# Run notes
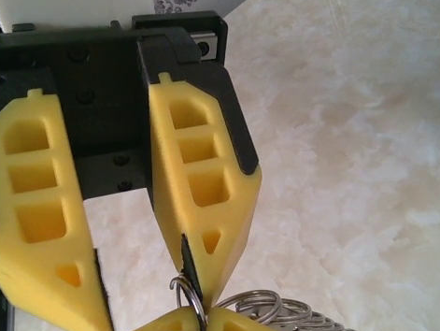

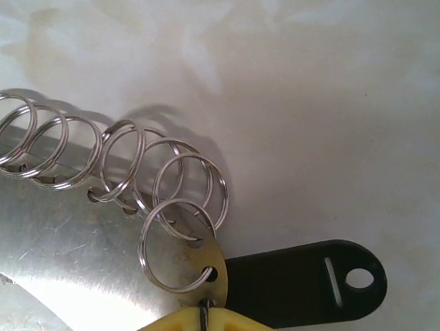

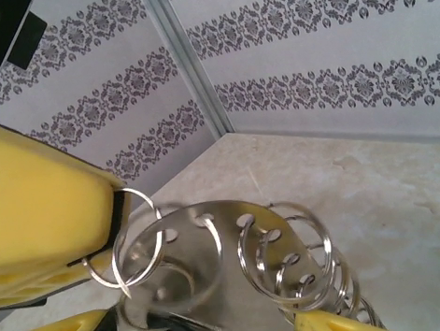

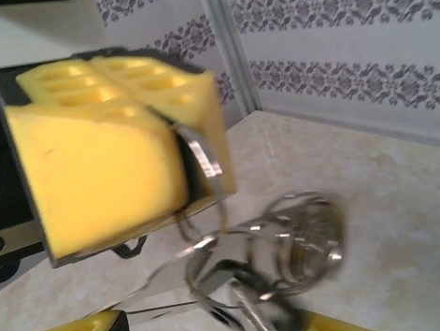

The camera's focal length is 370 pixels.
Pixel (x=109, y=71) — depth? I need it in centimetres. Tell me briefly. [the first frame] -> The distance between the lens and pixel (x=109, y=71) is 12.4 centimeters.
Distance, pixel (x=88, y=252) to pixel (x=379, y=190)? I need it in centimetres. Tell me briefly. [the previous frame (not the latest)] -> From pixel (x=88, y=252) to pixel (x=379, y=190) it is 45.1 centimeters.
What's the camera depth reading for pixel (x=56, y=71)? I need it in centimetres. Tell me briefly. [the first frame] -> Relative to the camera, pixel (x=56, y=71) sits at a depth of 11.7 centimeters.
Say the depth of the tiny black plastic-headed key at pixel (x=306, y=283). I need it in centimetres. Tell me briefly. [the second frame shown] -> The depth of the tiny black plastic-headed key at pixel (x=306, y=283) is 9.7 centimeters.
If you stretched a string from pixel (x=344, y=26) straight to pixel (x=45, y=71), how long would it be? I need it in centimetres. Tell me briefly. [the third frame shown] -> The straight-line distance between pixel (x=344, y=26) and pixel (x=45, y=71) is 52.5 centimeters.
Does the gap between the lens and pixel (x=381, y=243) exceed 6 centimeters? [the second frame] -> yes
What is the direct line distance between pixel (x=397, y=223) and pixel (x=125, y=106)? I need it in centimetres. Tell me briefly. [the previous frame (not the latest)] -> The vector from pixel (x=397, y=223) to pixel (x=125, y=106) has a length of 57.5 centimeters.
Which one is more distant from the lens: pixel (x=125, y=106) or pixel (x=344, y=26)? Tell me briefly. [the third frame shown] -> Between pixel (x=125, y=106) and pixel (x=344, y=26), the more distant from the lens is pixel (x=125, y=106).
